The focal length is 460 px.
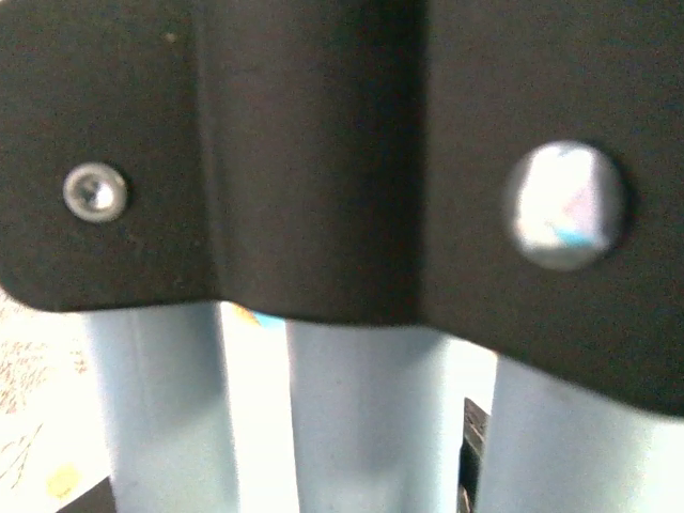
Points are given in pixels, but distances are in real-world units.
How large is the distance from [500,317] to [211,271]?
0.03m

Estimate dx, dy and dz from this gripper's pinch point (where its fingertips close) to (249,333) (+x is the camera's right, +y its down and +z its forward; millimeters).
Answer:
(-73, 27, 271)

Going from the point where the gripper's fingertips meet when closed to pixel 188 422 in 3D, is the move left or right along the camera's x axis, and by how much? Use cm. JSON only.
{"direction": "left", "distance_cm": 2.0}

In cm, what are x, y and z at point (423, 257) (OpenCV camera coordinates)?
(0.9, 0.0, 5.0)

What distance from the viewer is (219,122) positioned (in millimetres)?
49

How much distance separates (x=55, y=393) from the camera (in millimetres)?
278

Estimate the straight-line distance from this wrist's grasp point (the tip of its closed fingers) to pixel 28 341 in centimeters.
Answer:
28.7

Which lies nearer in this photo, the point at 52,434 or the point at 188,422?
the point at 188,422

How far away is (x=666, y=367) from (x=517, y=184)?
2.0 cm

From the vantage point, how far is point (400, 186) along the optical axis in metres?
0.05

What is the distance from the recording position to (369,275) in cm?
5.0

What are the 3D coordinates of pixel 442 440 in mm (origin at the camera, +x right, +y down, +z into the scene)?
(13, 25, 62)

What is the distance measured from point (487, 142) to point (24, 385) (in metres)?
0.32

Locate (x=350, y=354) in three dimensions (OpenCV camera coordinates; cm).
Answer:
(0.1, 1.2, 5.5)

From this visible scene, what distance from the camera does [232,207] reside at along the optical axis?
51 mm

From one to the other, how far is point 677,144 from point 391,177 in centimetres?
2.4

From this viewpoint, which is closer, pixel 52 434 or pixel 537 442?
pixel 537 442

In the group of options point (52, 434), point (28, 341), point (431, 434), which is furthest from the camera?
point (28, 341)

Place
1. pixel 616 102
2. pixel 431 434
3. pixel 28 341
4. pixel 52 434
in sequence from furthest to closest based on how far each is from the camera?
pixel 28 341, pixel 52 434, pixel 431 434, pixel 616 102

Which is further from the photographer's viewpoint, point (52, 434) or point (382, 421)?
point (52, 434)

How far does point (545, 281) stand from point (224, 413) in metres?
0.05

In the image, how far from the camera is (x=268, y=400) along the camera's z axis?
0.33 meters

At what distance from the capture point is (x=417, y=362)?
5.7 cm

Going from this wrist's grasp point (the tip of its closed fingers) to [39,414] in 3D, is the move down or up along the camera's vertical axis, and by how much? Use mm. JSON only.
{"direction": "down", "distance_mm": 59}

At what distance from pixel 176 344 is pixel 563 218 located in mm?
47

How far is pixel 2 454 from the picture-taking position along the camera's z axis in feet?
0.80

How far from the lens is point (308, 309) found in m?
0.05
